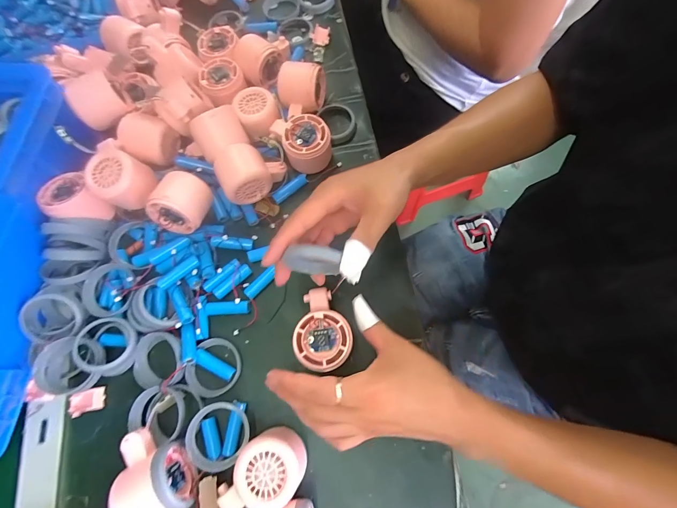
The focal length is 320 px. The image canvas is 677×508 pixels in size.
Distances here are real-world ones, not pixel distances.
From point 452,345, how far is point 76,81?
0.581 meters

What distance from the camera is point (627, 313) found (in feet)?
0.907

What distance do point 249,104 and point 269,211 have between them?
5.49 inches

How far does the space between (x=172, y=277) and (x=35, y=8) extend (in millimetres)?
556

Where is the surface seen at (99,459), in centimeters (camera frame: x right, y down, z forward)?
(-25.1, 21.6, 34.1)

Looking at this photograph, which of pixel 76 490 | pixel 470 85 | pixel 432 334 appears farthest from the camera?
pixel 470 85

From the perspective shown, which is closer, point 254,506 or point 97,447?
point 254,506

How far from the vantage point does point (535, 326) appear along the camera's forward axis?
38.5 centimetres

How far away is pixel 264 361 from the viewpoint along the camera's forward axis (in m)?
0.374

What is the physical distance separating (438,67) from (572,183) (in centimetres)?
37.8

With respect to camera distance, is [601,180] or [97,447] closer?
[601,180]

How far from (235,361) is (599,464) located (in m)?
0.341

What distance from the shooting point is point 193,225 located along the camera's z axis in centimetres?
37.5

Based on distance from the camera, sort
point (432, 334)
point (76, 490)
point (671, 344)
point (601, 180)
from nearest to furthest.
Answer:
point (671, 344) < point (601, 180) < point (76, 490) < point (432, 334)

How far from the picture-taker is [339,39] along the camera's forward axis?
0.500 meters

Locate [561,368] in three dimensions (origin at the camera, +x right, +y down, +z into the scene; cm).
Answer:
(25.9, 13.3, 37.7)

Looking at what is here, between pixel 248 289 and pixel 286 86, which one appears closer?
pixel 248 289

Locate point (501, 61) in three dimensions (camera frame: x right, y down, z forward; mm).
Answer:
(239, -282, 475)

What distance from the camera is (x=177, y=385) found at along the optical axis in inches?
13.90

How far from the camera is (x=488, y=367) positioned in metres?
0.455

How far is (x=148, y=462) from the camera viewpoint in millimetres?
302

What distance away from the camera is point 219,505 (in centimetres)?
29.3

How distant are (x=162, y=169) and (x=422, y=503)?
48.1 cm
